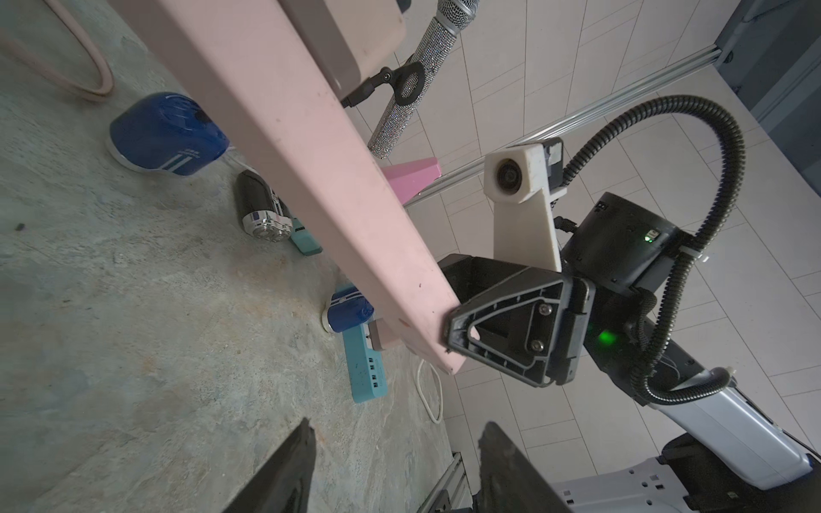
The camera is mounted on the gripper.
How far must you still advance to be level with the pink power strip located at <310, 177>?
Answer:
about 1.5 in
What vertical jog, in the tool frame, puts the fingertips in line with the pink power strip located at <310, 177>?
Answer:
up by 2.8 in
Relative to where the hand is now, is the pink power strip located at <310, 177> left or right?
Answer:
left
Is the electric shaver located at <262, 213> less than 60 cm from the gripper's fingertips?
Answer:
yes
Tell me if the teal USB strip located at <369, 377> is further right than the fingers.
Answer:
no
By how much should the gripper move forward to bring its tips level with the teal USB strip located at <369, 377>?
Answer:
about 8.7 in
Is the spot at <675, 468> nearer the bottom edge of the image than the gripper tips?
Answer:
yes
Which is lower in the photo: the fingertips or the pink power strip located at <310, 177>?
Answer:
the fingertips
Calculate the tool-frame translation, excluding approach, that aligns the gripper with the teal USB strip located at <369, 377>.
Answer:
left by 1.5 in, then down by 8.1 in
